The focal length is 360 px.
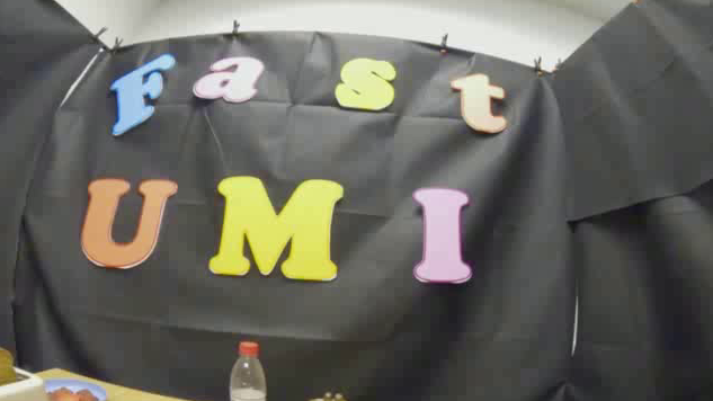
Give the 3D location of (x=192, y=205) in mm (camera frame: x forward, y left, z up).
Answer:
(993, 483, 5)

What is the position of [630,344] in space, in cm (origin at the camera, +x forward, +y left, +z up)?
(64.2, -68.1, -37.6)

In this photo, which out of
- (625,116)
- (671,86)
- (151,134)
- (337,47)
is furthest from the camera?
(337,47)

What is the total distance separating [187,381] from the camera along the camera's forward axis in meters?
0.798

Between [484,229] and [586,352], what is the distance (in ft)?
1.717

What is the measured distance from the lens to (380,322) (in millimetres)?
919

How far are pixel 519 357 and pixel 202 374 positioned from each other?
0.910 metres

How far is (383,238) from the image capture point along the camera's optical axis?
3.324ft

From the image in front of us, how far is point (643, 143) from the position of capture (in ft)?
2.409

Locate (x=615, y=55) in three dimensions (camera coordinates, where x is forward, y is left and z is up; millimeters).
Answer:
(855, -779, 605)

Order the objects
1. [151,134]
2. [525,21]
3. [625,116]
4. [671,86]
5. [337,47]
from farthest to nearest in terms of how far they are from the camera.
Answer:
[525,21], [337,47], [151,134], [625,116], [671,86]

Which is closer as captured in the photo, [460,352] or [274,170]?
[460,352]

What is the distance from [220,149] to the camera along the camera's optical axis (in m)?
1.060

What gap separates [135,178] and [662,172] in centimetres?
147.7

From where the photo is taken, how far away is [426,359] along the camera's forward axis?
0.897 metres

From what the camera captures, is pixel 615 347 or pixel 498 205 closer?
pixel 615 347

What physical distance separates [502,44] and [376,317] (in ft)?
4.423

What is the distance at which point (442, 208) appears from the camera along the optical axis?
1047 millimetres

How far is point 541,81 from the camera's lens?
1.235 metres

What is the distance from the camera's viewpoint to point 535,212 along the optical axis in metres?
1.023

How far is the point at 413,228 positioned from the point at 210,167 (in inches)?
25.41

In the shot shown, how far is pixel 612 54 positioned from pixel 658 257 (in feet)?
2.524

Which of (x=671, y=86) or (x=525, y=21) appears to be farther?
(x=525, y=21)
